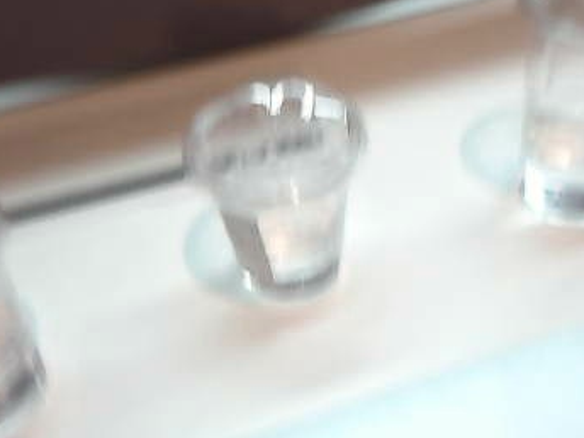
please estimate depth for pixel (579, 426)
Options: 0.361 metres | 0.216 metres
0.361 metres
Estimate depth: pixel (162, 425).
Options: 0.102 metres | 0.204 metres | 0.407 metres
0.407 metres
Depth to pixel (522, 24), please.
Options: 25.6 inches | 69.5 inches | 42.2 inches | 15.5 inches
25.6 inches
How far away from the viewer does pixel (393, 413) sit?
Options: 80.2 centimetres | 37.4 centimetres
37.4 centimetres
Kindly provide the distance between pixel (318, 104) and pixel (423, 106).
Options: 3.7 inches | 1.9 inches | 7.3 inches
7.3 inches
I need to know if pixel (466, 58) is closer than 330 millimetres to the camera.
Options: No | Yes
No
